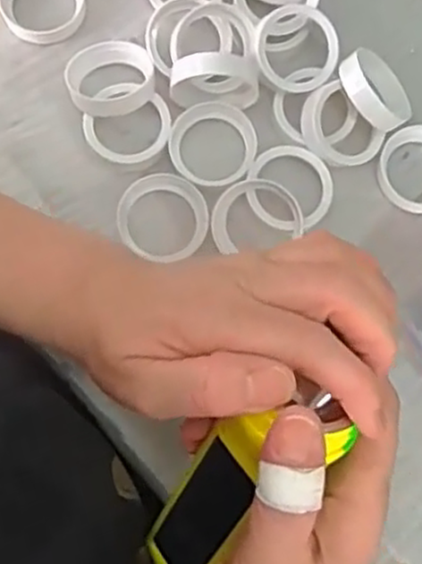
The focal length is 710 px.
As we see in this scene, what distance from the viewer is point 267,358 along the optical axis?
0.862 feet

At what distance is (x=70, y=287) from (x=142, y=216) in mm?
124

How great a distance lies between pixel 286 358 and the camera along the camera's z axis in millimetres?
262

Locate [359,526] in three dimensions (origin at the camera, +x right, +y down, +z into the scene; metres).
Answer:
(0.057, 0.091, 0.282)

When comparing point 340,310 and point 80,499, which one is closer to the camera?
point 340,310

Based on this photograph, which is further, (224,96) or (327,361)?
(224,96)

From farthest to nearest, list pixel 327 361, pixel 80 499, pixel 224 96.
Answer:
pixel 224 96 → pixel 80 499 → pixel 327 361

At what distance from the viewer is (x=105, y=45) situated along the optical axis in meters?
0.43

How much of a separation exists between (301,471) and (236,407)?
31 mm

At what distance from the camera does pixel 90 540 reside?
0.979 feet

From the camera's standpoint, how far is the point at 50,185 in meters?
0.42

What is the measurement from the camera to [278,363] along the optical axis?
0.26 m

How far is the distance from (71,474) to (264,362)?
0.342ft

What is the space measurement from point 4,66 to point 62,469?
0.848 feet

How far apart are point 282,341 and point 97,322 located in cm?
8.1

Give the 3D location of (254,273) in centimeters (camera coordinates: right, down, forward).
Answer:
(1.7, -0.4, 28.3)

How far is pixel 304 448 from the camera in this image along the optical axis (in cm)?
25.3

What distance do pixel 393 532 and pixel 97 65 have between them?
0.32 m

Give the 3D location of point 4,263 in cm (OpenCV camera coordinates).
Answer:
(-9.5, -0.9, 33.0)

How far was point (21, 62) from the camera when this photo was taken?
0.44m

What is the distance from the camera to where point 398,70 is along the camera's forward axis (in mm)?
451

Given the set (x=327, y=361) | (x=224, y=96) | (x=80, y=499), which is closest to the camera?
(x=327, y=361)
